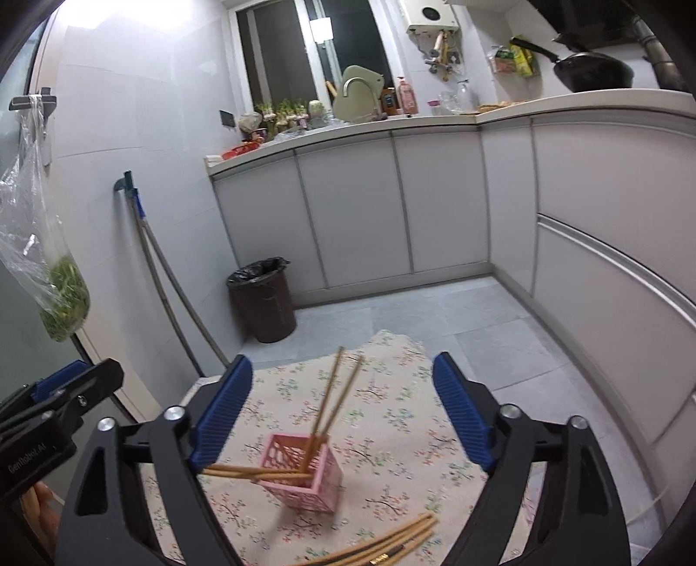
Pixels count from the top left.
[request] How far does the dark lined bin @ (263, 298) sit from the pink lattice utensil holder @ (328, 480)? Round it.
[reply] About 84 cm apart.
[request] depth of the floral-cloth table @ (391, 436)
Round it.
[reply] 34 cm or so.
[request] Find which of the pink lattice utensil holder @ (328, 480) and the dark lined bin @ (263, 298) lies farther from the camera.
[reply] Farther: the dark lined bin
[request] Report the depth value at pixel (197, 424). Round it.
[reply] Its depth is about 7 cm.
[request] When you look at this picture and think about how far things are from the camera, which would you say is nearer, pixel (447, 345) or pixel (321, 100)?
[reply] Pixel (447, 345) is the nearer one.
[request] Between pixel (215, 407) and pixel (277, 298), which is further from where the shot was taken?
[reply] Pixel (277, 298), by depth.
